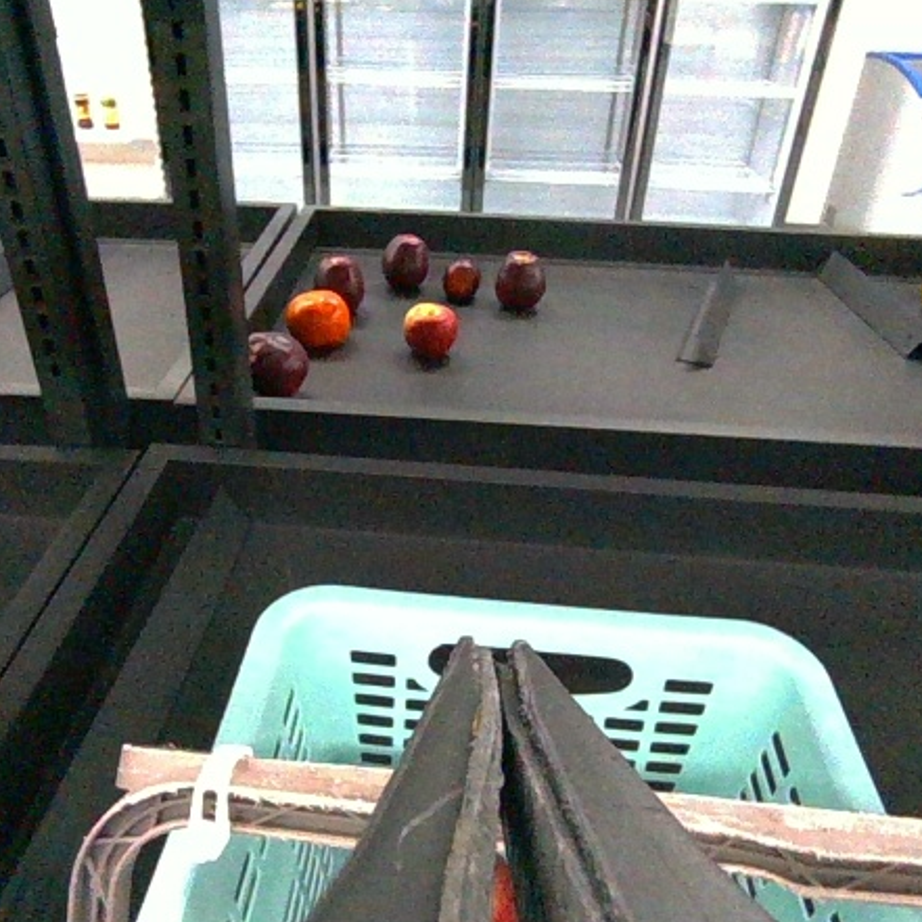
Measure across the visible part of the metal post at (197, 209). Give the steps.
True size ≈ 4.8 cm
Edges: (176, 212), (234, 206)
Apparent size = √((234 − 176)² + (212 − 206)²) = 58 px
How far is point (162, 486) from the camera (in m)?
0.77
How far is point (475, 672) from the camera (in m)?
0.09
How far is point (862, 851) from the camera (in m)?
0.21
